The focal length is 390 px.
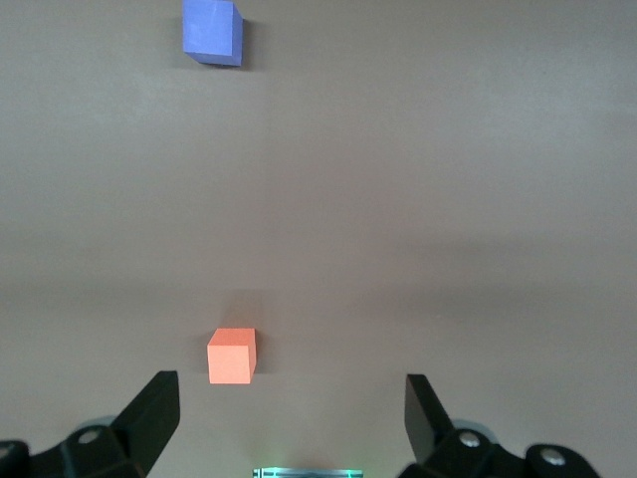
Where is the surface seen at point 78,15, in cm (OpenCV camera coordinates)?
(-32.3, -29.9, 50.7)

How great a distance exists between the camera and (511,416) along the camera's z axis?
2.151 ft

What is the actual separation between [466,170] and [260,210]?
0.307 metres

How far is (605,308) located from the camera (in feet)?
2.006

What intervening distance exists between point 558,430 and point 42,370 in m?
0.879

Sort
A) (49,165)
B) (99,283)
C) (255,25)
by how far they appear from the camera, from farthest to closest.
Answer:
(99,283) → (49,165) → (255,25)

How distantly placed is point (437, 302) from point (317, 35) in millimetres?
429

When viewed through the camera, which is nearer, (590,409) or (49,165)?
(49,165)

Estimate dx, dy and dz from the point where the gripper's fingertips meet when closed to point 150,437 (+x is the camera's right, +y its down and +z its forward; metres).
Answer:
(-0.046, 0.006, -0.037)

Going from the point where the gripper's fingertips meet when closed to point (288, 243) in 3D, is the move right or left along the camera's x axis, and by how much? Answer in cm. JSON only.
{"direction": "left", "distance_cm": 3.9}

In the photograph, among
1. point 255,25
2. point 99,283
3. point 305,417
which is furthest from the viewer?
point 305,417

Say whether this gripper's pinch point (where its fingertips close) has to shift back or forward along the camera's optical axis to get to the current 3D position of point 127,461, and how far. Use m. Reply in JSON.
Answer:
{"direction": "back", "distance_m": 0.067}

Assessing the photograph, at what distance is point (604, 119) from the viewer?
0.546m

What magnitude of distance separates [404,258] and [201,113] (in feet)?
1.193

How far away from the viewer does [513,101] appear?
53.9 centimetres

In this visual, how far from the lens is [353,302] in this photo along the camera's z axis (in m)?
0.605

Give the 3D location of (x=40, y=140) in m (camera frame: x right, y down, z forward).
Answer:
(-0.399, -0.142, 0.543)

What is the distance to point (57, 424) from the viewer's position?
649mm

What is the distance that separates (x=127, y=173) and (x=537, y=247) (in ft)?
2.045

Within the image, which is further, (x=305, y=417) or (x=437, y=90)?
(x=305, y=417)

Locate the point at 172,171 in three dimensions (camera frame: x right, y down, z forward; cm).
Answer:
(-21.5, -10.0, 55.6)

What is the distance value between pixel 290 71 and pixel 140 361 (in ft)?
1.667

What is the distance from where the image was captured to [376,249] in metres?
0.586

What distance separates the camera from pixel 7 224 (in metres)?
0.569

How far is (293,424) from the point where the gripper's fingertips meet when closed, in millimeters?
555

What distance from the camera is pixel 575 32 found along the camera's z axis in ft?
1.706
